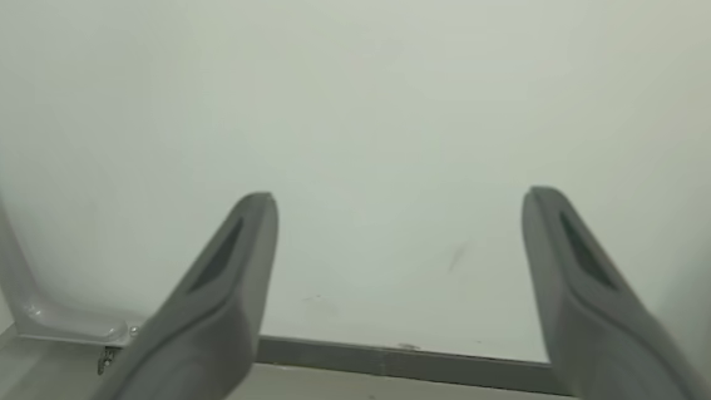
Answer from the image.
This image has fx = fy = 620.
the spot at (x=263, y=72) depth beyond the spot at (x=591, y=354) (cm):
53.8
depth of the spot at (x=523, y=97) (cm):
55.2
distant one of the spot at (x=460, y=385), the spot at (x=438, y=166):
spot at (x=460, y=385)
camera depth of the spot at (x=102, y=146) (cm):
73.0
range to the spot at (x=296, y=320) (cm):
78.6
